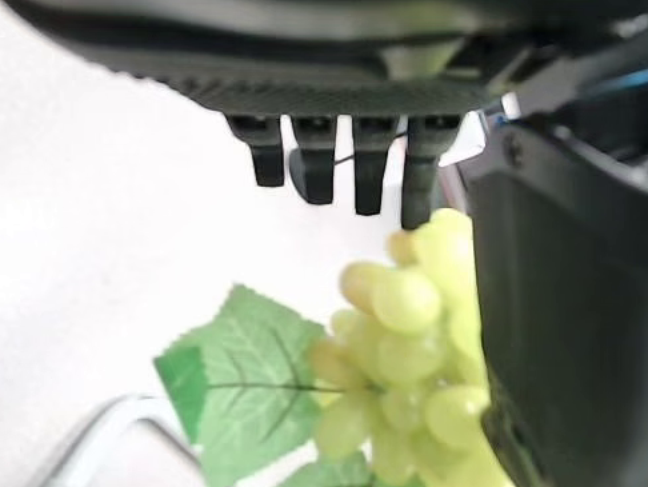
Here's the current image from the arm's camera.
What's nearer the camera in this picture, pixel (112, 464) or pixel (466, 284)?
pixel (466, 284)
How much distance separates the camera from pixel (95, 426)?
0.717 m
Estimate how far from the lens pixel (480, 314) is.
0.087 m
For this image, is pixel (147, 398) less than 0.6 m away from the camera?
no
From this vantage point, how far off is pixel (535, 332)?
0.071 m
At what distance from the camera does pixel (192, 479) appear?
0.840 m
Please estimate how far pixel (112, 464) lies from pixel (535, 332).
0.837 m
